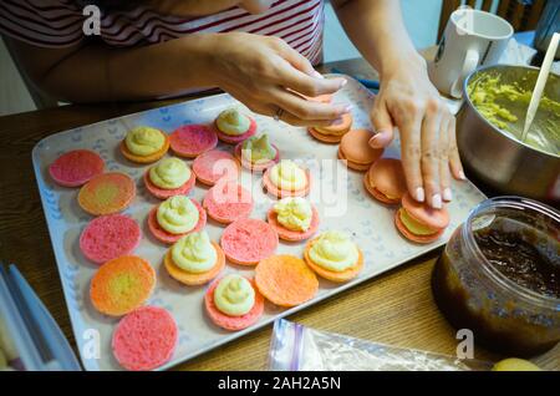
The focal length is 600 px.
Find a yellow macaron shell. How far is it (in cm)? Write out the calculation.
Pixel: (334, 252)
Edge pixels: (311, 247), (359, 255)
Size in pixels = √((359 − 311)² + (255 − 247)²) = 49 px
Actual size ≈ 3.9 cm
Distance = focal length × actual size ÷ size in pixels = 600 × 3.9 ÷ 49 = 47.8 cm
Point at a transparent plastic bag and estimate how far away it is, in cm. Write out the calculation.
Pixel: (351, 354)
Edge pixels: (271, 344), (490, 366)
Size in pixels = √((490 − 271)² + (366 − 344)²) = 220 px
Actual size ≈ 15.5 cm
Distance = focal length × actual size ÷ size in pixels = 600 × 15.5 ÷ 220 = 42.3 cm
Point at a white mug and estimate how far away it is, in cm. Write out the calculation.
Pixel: (468, 47)
Edge pixels: (436, 86), (495, 15)
Size in pixels = √((495 − 436)² + (86 − 15)²) = 92 px
Actual size ≈ 9.8 cm
Distance = focal length × actual size ÷ size in pixels = 600 × 9.8 ÷ 92 = 63.9 cm
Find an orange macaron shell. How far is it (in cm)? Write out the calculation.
Pixel: (122, 285)
Edge pixels: (93, 304), (151, 265)
Size in pixels = √((151 − 93)² + (304 − 265)²) = 70 px
Actual size ≈ 5.2 cm
Distance = focal length × actual size ÷ size in pixels = 600 × 5.2 ÷ 70 = 44.6 cm
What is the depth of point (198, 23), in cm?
57.4
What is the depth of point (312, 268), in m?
0.48
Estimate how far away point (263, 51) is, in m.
0.51
